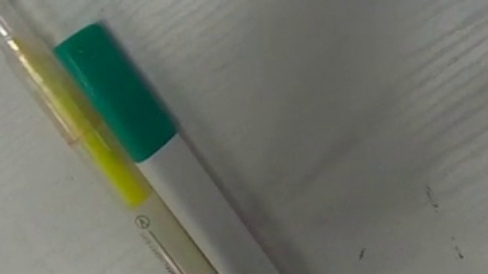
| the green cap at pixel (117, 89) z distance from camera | 0.14 metres |
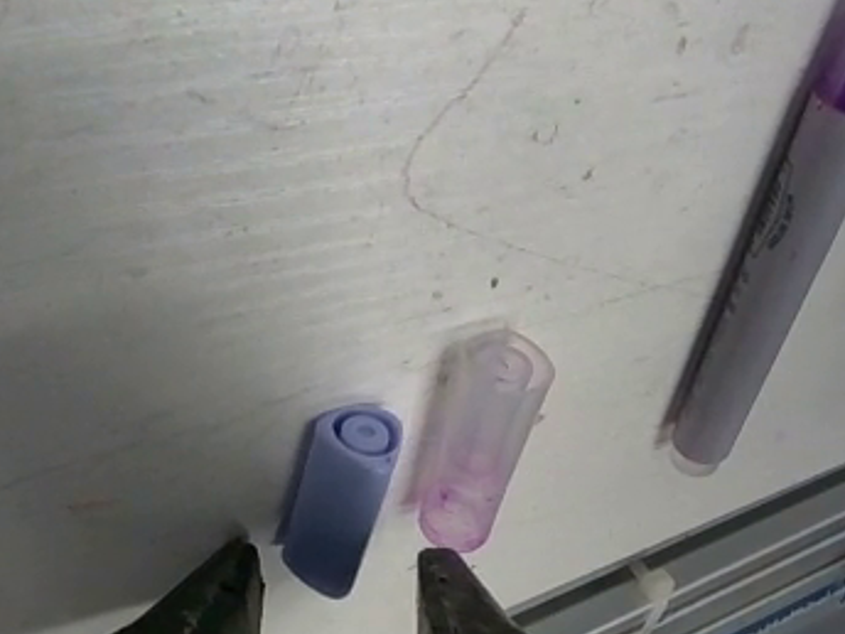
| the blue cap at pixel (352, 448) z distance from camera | 0.13 metres |
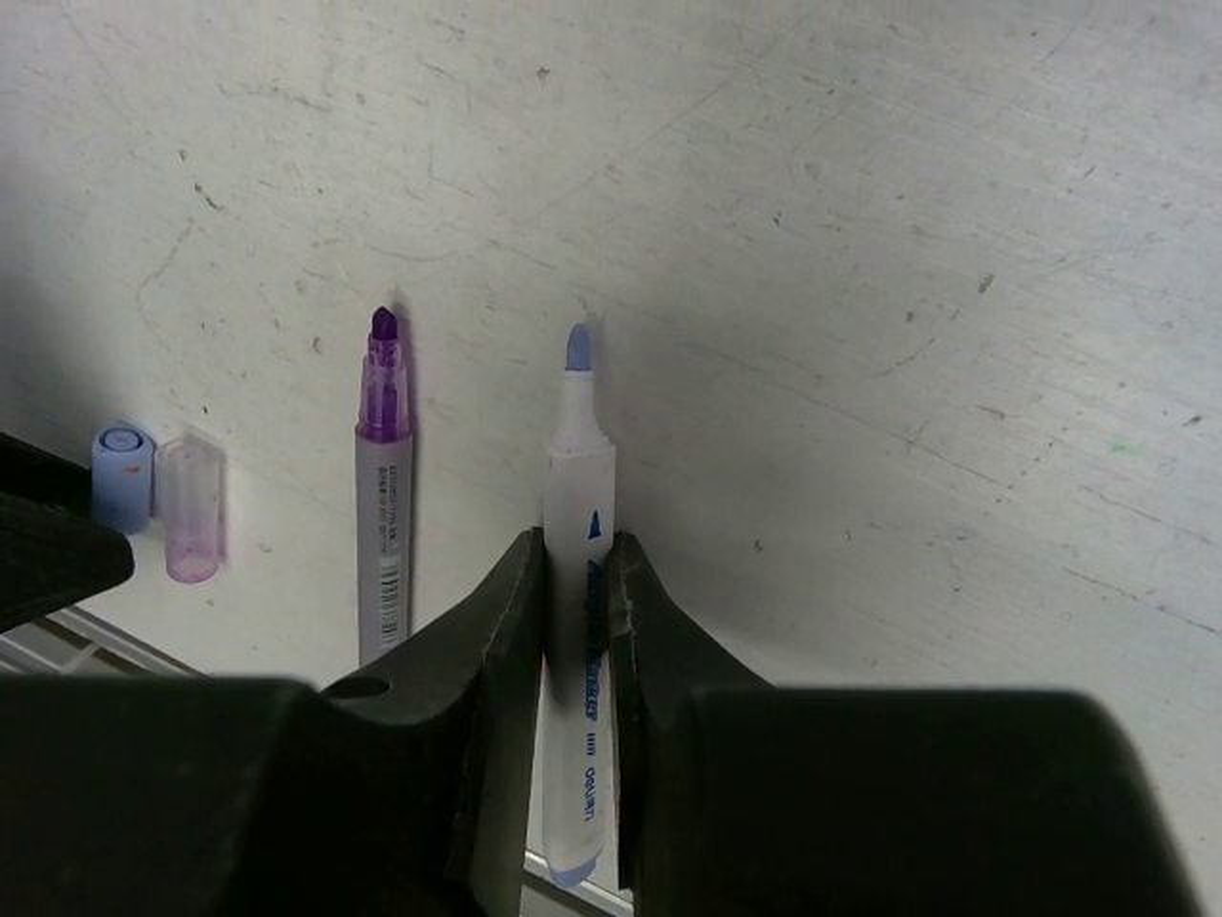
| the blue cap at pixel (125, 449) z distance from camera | 0.18 metres |
